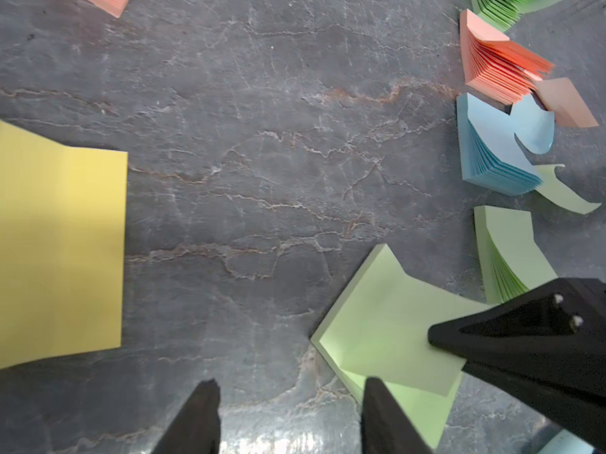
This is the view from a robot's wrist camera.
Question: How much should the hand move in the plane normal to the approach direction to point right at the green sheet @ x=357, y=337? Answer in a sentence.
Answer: It's 41 millimeters to the right and 57 millimeters down.

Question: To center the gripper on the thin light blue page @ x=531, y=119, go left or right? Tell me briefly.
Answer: Right, no doubt.

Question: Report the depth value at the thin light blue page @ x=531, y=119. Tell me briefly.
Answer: Somewhere near 384 millimeters.

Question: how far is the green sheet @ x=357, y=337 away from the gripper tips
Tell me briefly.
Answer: About 102 millimeters from the green sheet @ x=357, y=337.

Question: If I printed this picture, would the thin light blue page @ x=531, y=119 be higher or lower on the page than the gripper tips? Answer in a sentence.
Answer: In the picture, the thin light blue page @ x=531, y=119 appears higher than the gripper tips.

